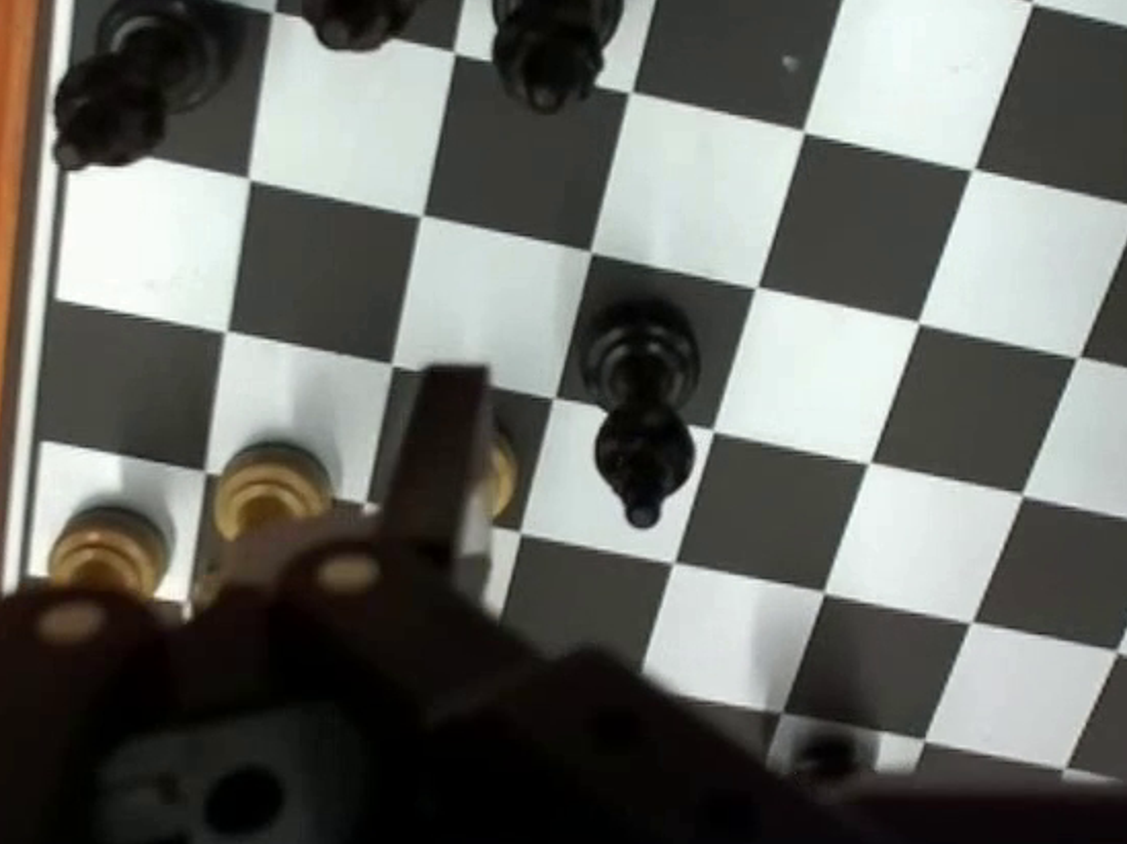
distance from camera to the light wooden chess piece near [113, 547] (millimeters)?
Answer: 366 mm
